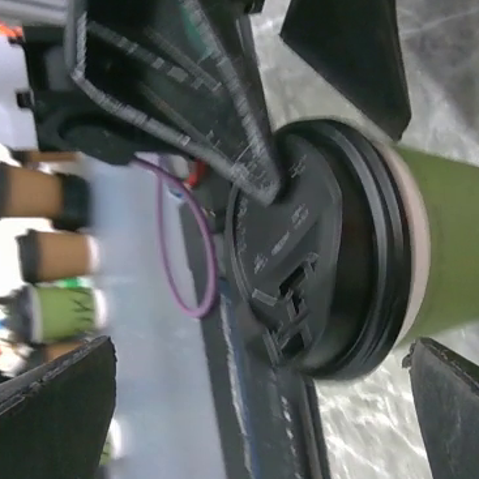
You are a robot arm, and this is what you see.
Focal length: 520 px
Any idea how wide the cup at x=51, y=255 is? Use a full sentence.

From the image, the width of the cup at x=51, y=255 is estimated at 0.067 metres.

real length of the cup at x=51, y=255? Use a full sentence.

Taking its longest dimension, the cup at x=51, y=255 measures about 0.106 metres.

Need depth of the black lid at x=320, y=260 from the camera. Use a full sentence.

The picture puts the black lid at x=320, y=260 at a depth of 0.152 metres.

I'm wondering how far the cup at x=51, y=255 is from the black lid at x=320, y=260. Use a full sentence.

Between the black lid at x=320, y=260 and the cup at x=51, y=255, the distance is 0.678 metres.

